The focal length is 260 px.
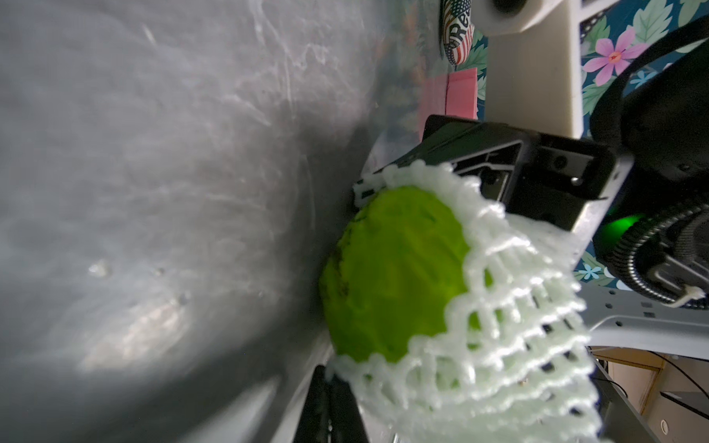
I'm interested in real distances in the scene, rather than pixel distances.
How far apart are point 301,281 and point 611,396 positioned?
40.71 inches

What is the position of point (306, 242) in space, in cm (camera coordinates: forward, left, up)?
(9.6, 1.8, -0.7)

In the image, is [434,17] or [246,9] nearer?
[246,9]

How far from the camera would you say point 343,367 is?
8.2cm

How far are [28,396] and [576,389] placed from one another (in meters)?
0.112

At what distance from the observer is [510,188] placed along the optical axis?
13.6 cm

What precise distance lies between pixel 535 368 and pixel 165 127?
3.98 inches

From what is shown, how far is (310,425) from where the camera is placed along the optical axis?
6.5 cm

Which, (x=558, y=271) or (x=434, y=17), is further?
(x=434, y=17)

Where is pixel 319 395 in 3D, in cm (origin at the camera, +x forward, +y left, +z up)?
(7.5, 1.0, -4.7)

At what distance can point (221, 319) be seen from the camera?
0.064 meters

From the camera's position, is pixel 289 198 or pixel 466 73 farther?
pixel 466 73

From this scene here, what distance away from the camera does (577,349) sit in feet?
0.242

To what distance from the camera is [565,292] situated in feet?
0.248

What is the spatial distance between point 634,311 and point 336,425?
37.6 cm

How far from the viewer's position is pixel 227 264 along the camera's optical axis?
65 mm

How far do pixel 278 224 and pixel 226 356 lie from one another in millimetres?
38

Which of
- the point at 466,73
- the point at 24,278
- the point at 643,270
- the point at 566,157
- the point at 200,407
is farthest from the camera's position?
the point at 466,73

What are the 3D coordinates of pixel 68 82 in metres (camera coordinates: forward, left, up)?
(0.038, 0.044, 0.020)

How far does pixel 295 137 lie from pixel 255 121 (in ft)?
0.058

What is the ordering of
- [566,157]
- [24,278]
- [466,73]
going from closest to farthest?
[24,278] → [566,157] → [466,73]

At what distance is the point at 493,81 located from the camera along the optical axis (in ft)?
0.509

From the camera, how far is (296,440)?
6.1cm
